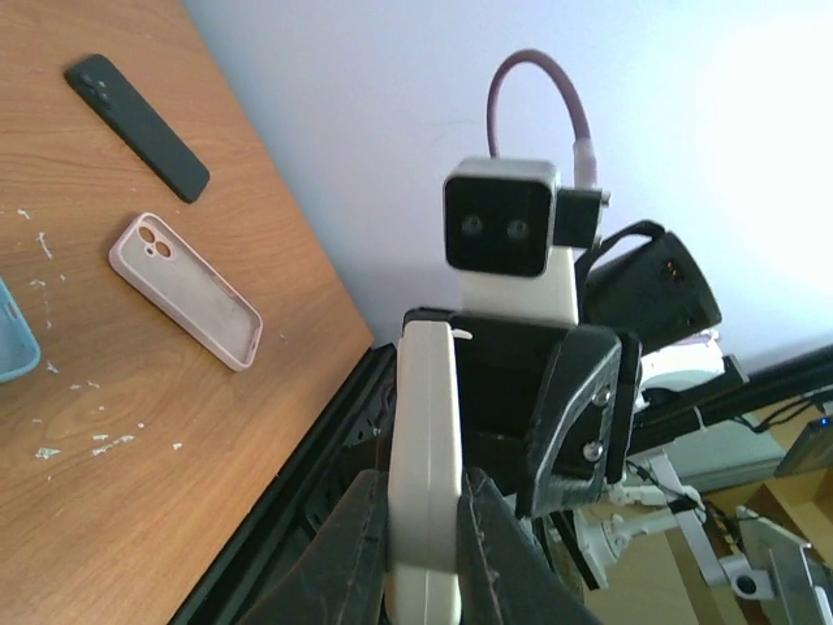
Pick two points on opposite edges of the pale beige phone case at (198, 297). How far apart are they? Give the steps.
Physical span ~ 15.4 cm
Opposite edges: (125, 233), (256, 348)
Span in the image = sqrt((256 - 125)**2 + (348 - 233)**2) = 174 px
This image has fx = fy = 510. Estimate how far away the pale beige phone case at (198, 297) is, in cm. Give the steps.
Depth = focal length * physical span / span in the image = 510 * 15.4 / 174 = 45.1 cm
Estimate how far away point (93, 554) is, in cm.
28.6
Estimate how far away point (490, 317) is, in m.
0.216
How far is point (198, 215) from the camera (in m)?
0.516
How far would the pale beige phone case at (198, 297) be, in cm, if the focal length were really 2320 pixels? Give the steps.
Depth = focal length * physical span / span in the image = 2320 * 15.4 / 174 = 205.3 cm
